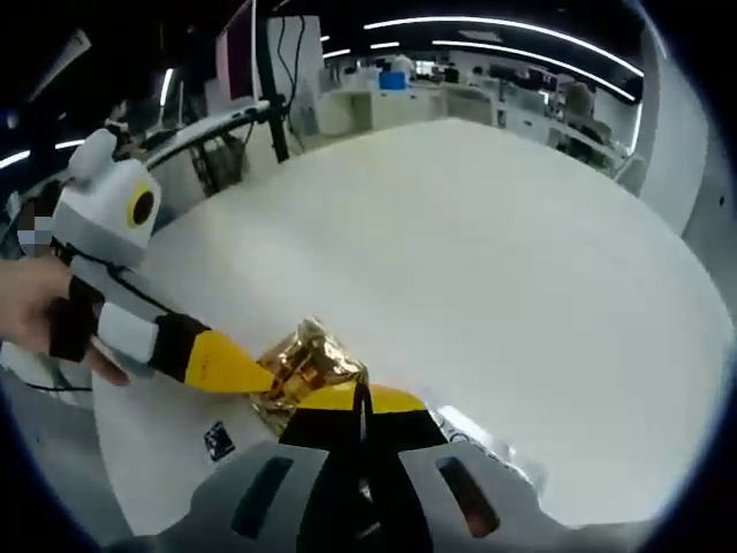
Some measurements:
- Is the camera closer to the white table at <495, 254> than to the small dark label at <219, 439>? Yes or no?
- no
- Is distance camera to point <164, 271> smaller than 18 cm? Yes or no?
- no
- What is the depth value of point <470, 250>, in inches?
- 8.5 in.
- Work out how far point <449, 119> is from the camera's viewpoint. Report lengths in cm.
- Somewhere near 73.8 cm.
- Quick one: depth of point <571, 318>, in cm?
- Roughly 15.1 cm.
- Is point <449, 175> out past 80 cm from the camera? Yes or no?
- no
